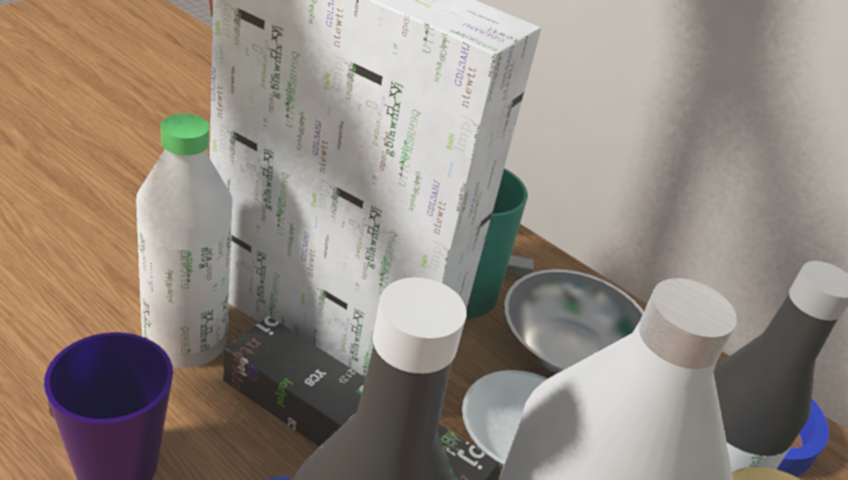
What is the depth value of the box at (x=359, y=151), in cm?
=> 55.4 cm
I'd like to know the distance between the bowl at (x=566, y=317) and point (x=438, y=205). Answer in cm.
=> 26.7 cm
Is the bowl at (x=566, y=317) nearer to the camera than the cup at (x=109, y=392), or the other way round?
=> the cup
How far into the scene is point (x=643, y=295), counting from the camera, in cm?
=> 125.0 cm
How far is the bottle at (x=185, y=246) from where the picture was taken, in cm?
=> 58.0 cm
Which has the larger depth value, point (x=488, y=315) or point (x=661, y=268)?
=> point (x=661, y=268)
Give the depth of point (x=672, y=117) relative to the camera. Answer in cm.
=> 111.3 cm
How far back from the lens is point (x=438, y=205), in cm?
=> 53.8 cm
